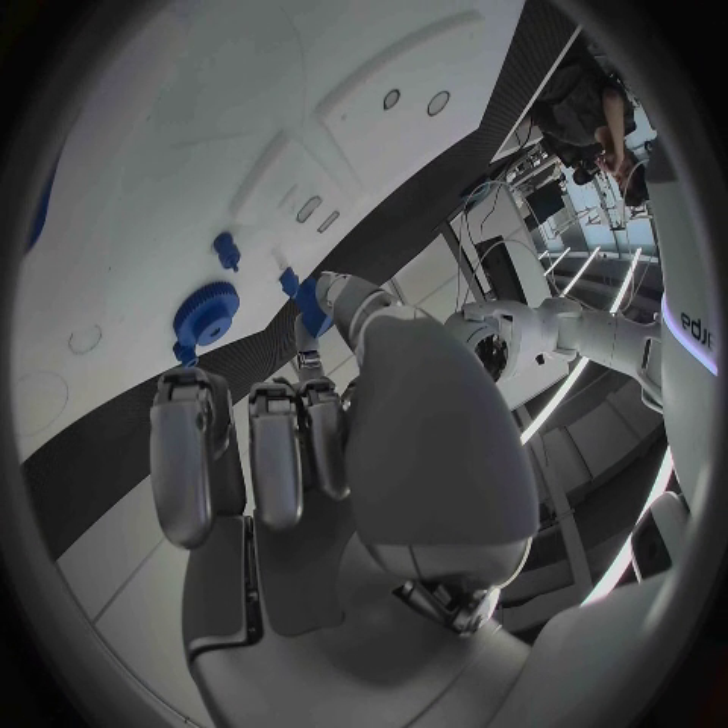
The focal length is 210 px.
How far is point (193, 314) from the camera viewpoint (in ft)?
0.42

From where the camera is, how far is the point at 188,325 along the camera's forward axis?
130 mm

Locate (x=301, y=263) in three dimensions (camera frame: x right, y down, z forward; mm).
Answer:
(-70, -98, 230)

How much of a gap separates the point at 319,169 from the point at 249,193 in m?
0.05

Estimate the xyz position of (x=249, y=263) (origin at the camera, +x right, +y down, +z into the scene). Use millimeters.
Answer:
(-96, -71, 156)

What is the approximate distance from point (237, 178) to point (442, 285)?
1.39 meters

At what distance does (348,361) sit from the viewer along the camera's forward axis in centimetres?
150.0

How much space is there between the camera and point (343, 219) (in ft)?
0.66

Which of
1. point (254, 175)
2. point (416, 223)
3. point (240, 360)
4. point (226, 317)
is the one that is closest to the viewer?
point (254, 175)

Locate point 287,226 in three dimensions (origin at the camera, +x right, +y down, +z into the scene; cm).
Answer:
(-5.8, -8.9, 14.5)

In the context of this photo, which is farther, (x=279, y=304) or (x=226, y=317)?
(x=279, y=304)

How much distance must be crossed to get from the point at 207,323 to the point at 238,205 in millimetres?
87

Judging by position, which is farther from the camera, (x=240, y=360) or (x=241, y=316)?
(x=240, y=360)

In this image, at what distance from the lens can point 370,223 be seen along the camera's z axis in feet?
0.92

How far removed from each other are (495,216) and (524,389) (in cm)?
103.4

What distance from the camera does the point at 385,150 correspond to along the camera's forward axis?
0.441ft

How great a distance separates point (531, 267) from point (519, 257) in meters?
0.10

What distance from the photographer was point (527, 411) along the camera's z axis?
2022 mm

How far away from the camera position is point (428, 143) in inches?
5.92

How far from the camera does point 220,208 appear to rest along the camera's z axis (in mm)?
89

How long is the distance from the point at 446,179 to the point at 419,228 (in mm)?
249

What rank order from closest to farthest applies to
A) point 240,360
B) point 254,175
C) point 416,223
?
point 254,175 < point 240,360 < point 416,223

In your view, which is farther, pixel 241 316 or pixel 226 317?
pixel 241 316
